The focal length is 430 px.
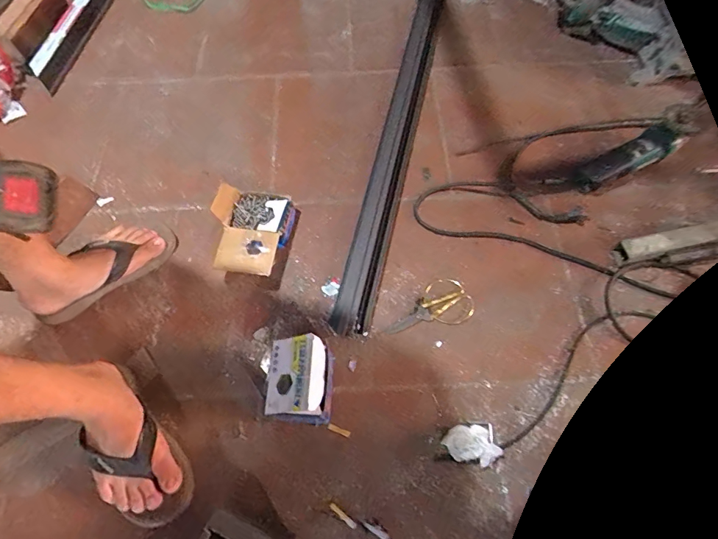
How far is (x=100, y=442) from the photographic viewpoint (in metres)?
0.660

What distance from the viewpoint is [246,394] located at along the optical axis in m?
0.757

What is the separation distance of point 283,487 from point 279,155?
2.374 ft

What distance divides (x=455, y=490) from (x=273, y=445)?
31.2 cm

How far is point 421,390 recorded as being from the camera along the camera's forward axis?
0.767m

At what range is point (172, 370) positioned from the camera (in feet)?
2.548

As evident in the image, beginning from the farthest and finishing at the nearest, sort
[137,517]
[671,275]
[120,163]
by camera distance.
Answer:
1. [120,163]
2. [671,275]
3. [137,517]

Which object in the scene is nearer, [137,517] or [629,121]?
[137,517]

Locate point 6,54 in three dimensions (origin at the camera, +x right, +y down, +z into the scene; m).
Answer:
(-0.939, -0.574, 1.136)

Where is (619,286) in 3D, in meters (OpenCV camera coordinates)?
(0.541, 0.036, 0.882)

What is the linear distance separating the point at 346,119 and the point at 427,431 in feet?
2.474

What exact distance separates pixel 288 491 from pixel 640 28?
5.193ft

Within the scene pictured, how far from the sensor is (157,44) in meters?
1.206

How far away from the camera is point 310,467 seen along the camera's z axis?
2.324 ft

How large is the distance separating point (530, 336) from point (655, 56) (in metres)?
1.037

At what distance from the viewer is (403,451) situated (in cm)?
72.4

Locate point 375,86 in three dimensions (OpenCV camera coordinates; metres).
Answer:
(0.043, -0.478, 1.113)

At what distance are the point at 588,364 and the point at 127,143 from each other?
113.9cm

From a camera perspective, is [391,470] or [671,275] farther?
[671,275]

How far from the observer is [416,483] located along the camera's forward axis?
0.701 metres

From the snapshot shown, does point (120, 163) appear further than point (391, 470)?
Yes

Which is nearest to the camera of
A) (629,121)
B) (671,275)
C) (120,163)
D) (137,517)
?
(137,517)

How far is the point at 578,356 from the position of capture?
0.809 m
